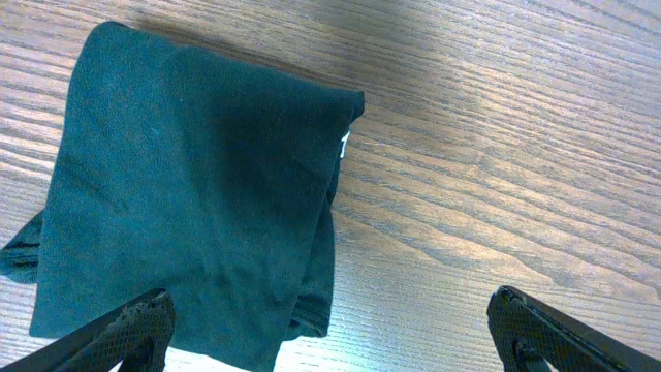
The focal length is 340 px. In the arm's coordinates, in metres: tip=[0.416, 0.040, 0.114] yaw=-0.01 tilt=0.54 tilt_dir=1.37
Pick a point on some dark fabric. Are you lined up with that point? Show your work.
Dark fabric: at (187, 211)
Where the gripper would land: (311, 257)
Error right in the picture: about -0.067 m
Error up in the picture: about 0.026 m
Picture right, in the arm's axes = (cos(yaw), sin(yaw)) = (cos(-0.01), sin(-0.01)) = (1.000, -0.010)
Picture up, in the arm's axes = (-sin(yaw), cos(yaw)) = (0.010, 1.000)
Move = error right * picture right + error up * picture up = -0.067 * (1.000, -0.010) + 0.026 * (0.010, 1.000) = (-0.067, 0.027) m
Goal = tip + move = (0.416, 0.040) + (-0.067, 0.027) = (0.349, 0.067) m
Length of the move = sqrt((-0.067)^2 + 0.027^2) = 0.072 m
Lined up (within 0.02 m)? 0.072 >= 0.02, so no
